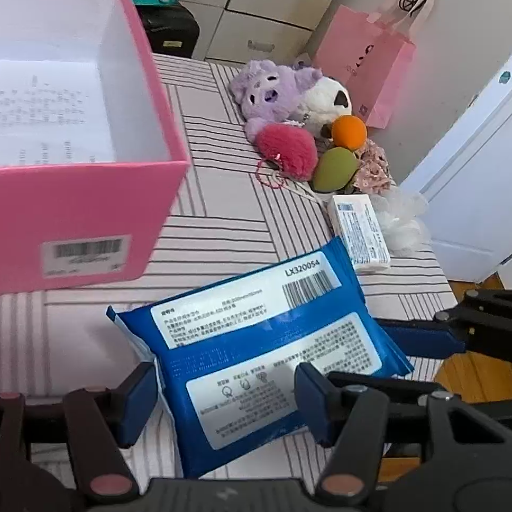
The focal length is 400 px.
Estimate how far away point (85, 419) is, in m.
0.083
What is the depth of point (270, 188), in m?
0.369
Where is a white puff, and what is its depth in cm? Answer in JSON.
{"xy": [401, 212], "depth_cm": 36.8}
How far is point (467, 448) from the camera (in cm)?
6.2
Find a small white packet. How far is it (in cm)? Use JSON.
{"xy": [359, 230], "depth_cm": 34.6}
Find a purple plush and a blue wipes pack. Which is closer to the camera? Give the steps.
Purple plush: pixel (269, 90), depth ≈ 38.4 cm
Blue wipes pack: pixel (253, 355), depth ≈ 16.7 cm
Depths: 16.7 < 38.4
Closer: blue wipes pack
